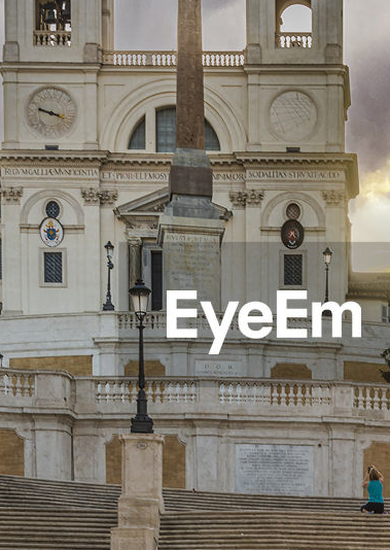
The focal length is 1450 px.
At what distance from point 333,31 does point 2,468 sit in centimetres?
5117

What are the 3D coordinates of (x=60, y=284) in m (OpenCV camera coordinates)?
(-6.90, 0.51, 74.83)

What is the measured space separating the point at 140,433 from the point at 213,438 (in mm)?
7463

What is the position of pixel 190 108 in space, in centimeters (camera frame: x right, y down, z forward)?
(-16, -684, 6005)

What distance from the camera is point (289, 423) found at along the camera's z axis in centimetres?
3205

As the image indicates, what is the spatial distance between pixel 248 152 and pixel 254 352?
24.0 m

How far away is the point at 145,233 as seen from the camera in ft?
242

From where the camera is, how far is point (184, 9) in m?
62.7

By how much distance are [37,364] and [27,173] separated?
24161 mm

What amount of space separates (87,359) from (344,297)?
23649 mm

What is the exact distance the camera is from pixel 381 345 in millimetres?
55965

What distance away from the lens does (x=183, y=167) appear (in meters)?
57.4

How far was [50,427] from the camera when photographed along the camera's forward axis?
31.9m

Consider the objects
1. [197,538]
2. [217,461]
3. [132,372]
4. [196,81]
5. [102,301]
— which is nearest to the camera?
[197,538]

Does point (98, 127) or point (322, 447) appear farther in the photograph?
point (98, 127)

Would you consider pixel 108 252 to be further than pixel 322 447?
Yes

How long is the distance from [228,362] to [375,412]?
19.3 meters

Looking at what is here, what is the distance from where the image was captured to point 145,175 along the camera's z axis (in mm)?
76292

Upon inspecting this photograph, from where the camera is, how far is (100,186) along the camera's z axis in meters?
75.9

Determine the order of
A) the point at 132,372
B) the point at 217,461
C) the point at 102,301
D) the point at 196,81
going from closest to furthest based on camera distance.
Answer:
the point at 217,461 < the point at 132,372 < the point at 196,81 < the point at 102,301

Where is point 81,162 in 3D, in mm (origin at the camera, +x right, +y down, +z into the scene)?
(-5837, -5816, 75576)

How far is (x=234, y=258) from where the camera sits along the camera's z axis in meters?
76.2

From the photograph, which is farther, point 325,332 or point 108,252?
point 108,252
